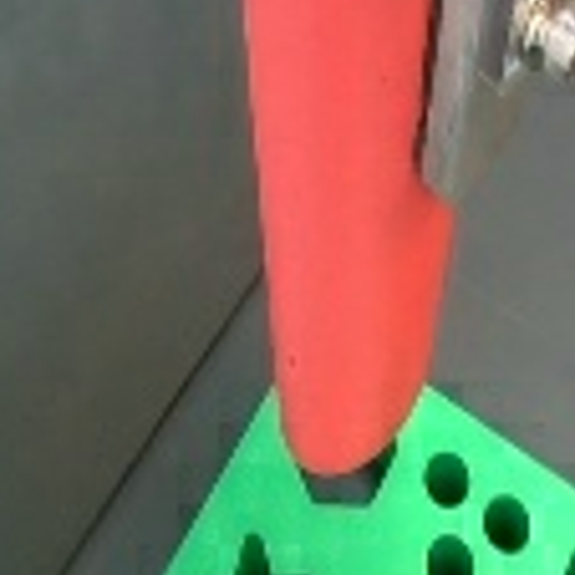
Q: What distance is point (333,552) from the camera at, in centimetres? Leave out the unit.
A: 37.5
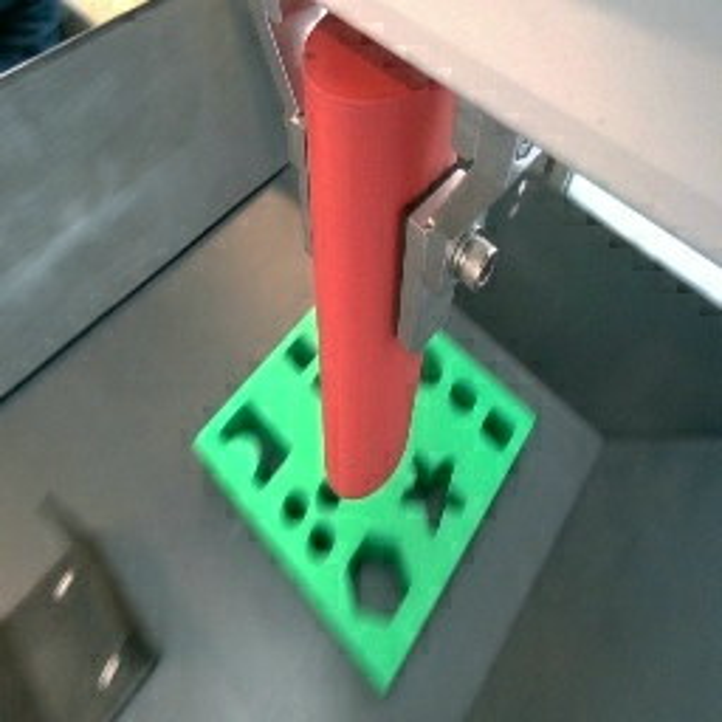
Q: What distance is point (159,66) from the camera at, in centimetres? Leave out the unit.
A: 54.3
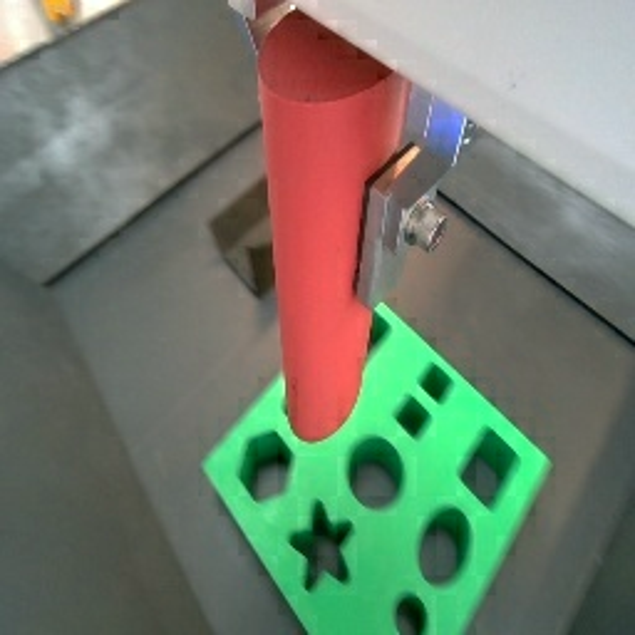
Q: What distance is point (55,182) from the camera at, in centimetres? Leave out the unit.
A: 53.6
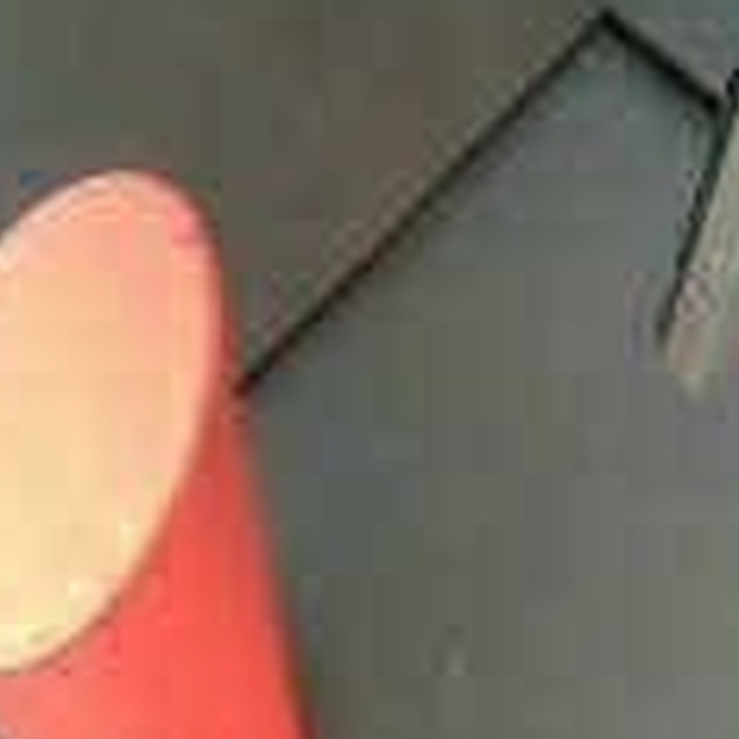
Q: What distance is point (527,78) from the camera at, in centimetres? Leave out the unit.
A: 34.1
